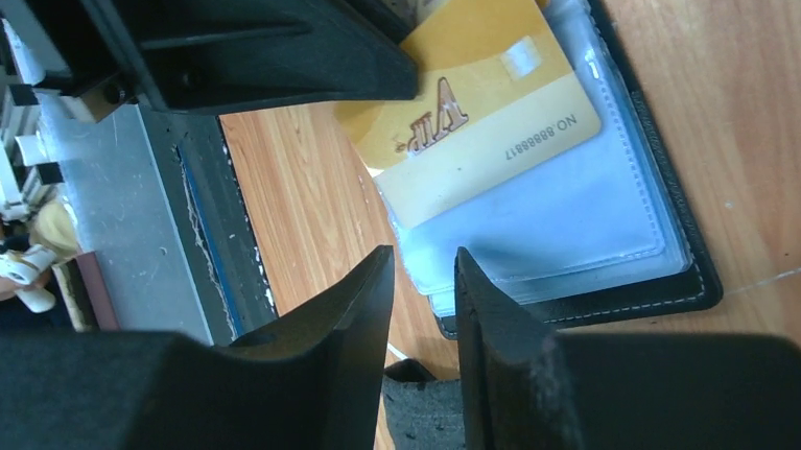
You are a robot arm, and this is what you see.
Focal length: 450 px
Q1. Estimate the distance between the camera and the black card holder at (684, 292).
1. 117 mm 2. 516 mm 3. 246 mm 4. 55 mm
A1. 1. 117 mm

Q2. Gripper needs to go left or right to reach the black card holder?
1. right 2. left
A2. 1. right

